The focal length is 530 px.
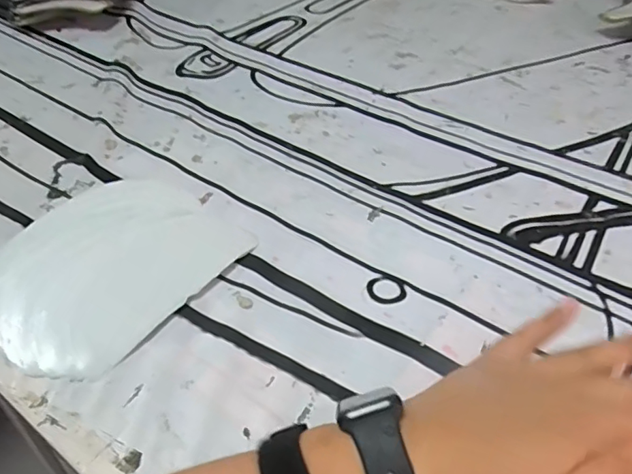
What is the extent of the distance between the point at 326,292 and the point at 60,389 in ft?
0.658

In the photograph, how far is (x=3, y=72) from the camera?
62.7cm

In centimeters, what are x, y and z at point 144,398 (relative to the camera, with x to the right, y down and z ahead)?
(-11.1, 10.4, 33.3)

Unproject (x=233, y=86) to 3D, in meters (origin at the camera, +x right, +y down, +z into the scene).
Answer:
(-0.099, -0.180, 0.625)

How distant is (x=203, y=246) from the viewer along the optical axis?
423mm

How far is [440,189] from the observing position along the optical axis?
0.510 m

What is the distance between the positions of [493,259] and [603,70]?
40.6 centimetres

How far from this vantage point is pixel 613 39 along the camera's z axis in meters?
0.748

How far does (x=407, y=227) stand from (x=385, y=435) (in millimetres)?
260

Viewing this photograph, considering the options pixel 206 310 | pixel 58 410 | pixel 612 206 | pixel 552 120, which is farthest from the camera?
pixel 552 120

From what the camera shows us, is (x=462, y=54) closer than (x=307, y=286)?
No

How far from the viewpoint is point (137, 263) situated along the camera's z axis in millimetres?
394

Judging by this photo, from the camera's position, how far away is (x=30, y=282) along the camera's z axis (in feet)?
1.227

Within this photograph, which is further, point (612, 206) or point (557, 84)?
point (557, 84)

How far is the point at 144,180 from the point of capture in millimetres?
486

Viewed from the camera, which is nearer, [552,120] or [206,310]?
[206,310]

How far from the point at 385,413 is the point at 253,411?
12.1 centimetres

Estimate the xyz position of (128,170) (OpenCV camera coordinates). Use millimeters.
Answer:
(-181, -64, 498)

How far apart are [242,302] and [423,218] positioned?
0.609ft

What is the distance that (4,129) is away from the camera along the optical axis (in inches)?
21.66

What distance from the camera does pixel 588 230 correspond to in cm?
47.7

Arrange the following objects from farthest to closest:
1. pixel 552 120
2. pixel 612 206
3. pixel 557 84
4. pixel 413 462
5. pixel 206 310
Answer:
1. pixel 557 84
2. pixel 552 120
3. pixel 612 206
4. pixel 206 310
5. pixel 413 462

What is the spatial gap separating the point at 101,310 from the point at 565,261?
0.372 metres
